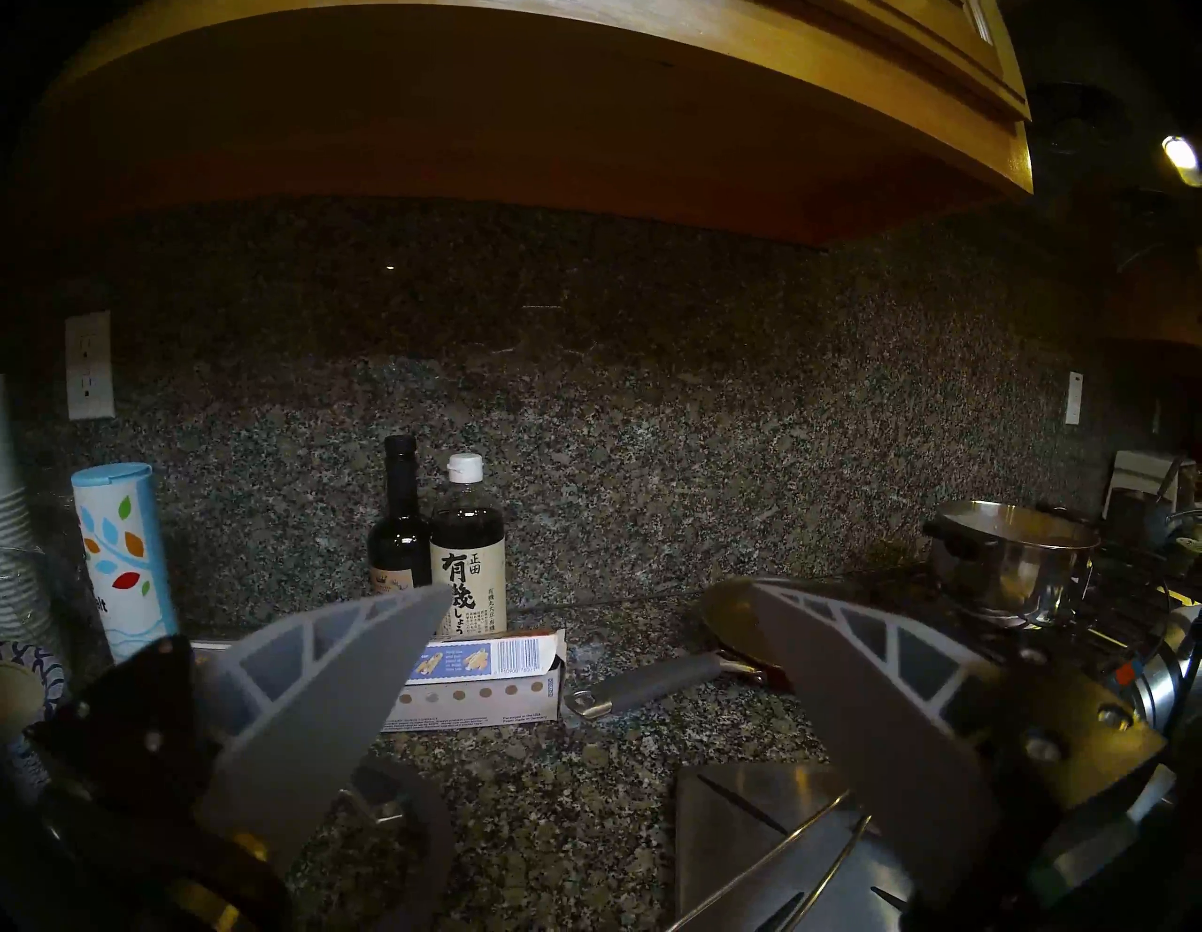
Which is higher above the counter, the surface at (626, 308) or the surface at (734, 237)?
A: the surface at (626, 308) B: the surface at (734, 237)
B

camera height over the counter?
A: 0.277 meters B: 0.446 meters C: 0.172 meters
A

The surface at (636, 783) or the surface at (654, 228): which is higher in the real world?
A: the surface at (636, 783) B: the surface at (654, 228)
B

